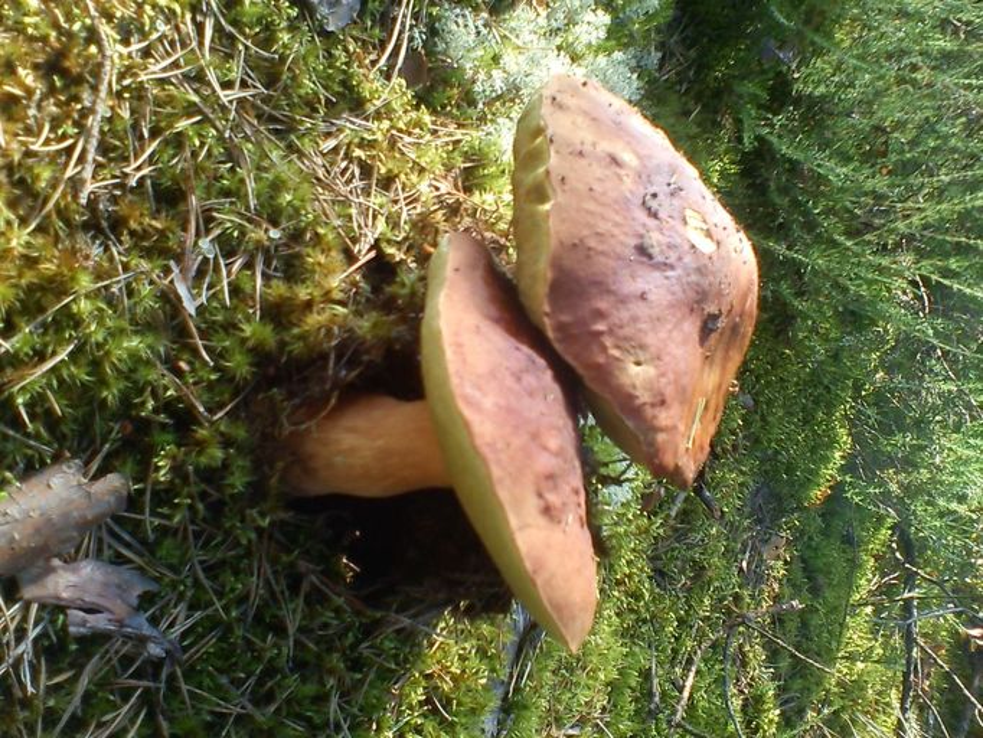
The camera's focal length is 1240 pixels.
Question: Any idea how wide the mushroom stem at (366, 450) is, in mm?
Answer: 31

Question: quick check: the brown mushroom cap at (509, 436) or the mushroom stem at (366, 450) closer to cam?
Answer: brown mushroom cap

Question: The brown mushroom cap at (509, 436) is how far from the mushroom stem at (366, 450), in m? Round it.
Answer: 0.07

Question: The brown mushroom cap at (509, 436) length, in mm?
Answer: 111

